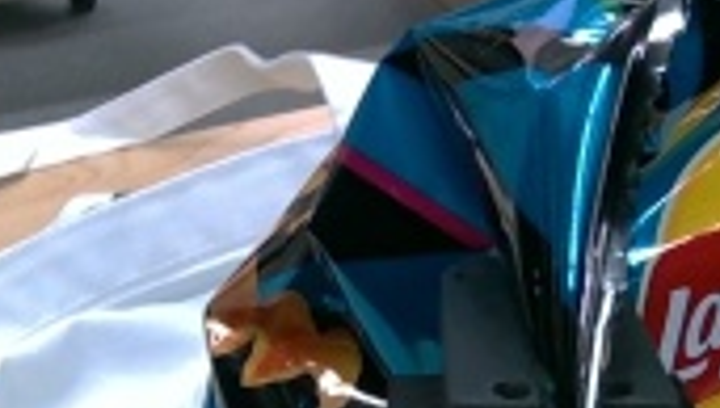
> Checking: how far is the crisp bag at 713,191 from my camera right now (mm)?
109 mm
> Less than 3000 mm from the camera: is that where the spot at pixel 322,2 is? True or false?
true
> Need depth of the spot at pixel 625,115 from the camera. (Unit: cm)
9.2 cm
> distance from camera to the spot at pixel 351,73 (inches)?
11.9 in
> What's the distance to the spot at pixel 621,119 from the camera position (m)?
0.092 m
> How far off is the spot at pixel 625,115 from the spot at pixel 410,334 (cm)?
4.2 cm
